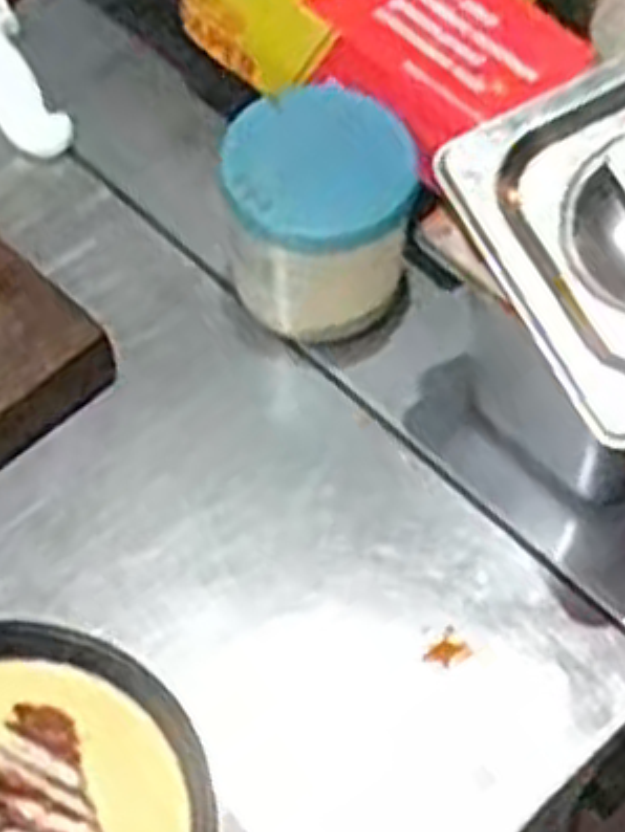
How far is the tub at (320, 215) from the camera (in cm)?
81.4
